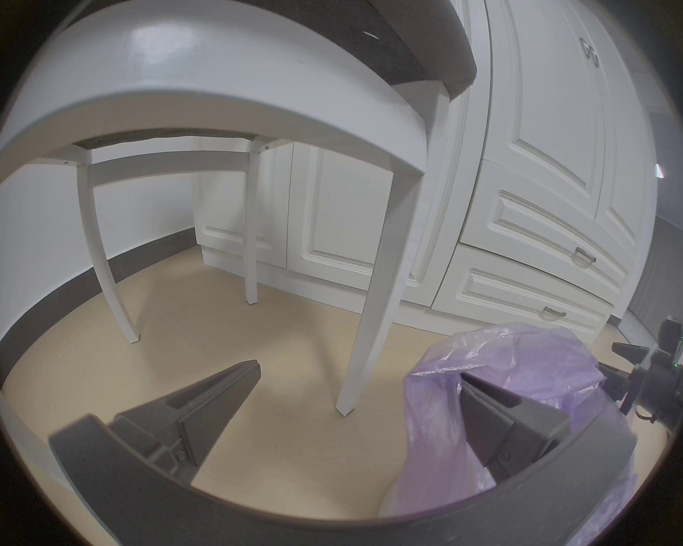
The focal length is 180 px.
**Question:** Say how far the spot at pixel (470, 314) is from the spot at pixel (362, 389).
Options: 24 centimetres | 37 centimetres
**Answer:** 37 centimetres

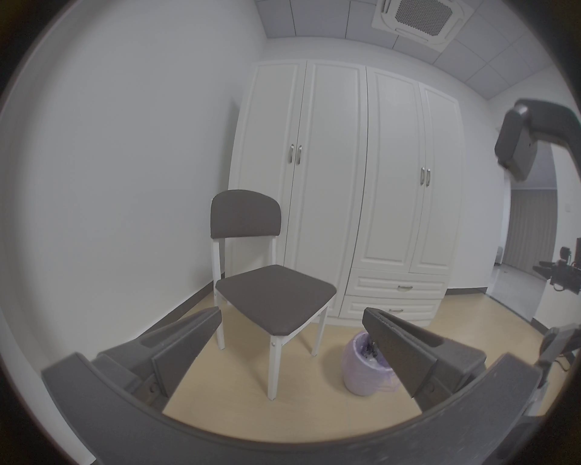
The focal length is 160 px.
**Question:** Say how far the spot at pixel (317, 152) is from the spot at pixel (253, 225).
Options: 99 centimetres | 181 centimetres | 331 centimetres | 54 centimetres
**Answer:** 54 centimetres

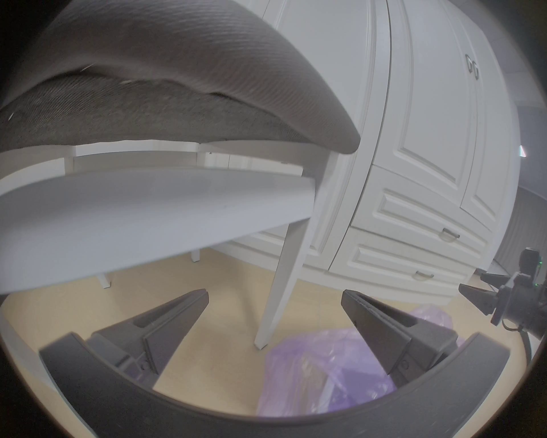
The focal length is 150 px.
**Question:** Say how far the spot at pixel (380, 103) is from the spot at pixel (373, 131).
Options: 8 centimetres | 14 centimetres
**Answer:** 8 centimetres

